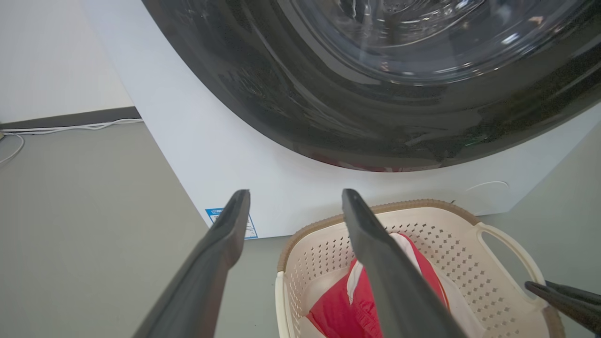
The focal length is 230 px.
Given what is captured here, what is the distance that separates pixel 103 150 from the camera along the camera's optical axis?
28.14 inches

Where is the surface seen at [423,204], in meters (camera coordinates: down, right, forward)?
(0.042, 0.196, 0.361)

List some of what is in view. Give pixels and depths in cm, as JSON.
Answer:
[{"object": "white washing machine", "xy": [375, 71], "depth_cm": 23.4}, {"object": "basket", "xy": [422, 220], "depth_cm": 36.9}]

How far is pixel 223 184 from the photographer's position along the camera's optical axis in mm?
333

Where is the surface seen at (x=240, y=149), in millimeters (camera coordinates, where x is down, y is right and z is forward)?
(-36, -73, 289)

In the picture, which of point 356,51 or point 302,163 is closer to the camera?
point 356,51

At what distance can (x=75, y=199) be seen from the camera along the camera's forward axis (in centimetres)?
60.3

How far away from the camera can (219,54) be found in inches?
7.33

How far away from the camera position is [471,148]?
267mm

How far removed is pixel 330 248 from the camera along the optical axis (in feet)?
1.248

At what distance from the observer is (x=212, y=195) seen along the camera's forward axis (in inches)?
13.78

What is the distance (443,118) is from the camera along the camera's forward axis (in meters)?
0.251

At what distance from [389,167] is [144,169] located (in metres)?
0.677

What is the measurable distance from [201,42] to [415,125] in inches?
8.84

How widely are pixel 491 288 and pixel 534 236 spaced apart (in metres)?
0.275

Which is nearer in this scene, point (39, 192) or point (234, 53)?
point (234, 53)

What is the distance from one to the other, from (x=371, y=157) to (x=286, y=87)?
131 millimetres

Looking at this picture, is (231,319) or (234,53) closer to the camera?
(234,53)
